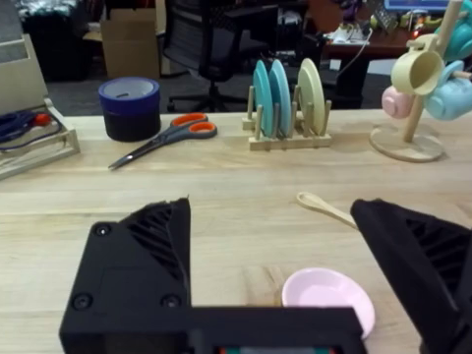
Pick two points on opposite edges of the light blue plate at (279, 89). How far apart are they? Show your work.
True size ≈ 10.9 cm
Opposite edges: (276, 60), (285, 135)
Size in pixels = √((285 − 276)² + (135 − 60)²) = 76 px
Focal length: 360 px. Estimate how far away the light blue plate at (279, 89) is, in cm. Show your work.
Distance from the camera = focal length × true size ÷ size in pixels = 360 × 10.9 ÷ 76 = 51.6 cm
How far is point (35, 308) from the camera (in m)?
0.34
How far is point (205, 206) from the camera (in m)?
0.45
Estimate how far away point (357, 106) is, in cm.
151.8
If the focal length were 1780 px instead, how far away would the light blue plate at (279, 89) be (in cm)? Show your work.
Distance from the camera = focal length × true size ÷ size in pixels = 1780 × 10.9 ÷ 76 = 255.3 cm
